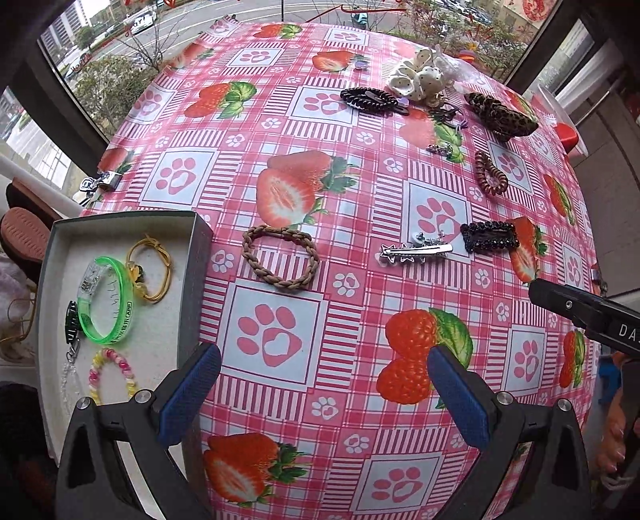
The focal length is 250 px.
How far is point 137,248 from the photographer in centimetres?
17.4

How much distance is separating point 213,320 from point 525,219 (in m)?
0.345

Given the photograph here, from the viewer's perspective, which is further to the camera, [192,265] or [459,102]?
[459,102]

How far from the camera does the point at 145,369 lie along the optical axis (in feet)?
0.499

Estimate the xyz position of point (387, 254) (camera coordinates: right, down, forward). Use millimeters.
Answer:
(50, -15, 186)

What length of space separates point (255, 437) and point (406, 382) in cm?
12.4

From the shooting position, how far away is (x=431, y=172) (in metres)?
0.218

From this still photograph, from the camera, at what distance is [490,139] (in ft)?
0.811

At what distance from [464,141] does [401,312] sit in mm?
232

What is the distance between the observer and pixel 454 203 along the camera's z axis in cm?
21.1

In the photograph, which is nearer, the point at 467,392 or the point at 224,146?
the point at 467,392

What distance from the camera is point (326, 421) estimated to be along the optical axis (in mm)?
160

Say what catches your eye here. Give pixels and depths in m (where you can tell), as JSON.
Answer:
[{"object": "green bangle", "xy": [106, 303]}, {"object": "beaded bracelet", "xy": [114, 374]}, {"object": "grey box", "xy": [201, 256], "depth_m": 0.167}, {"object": "chain", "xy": [73, 351]}, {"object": "braided brown bracelet", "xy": [279, 256]}, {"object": "silver hair clip", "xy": [416, 249], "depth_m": 0.188}]

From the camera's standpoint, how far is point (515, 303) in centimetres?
19.3

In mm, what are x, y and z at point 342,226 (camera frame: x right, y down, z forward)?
(16, -37, 195)

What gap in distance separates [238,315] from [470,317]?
19.2 cm

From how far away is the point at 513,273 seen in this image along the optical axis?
0.200m
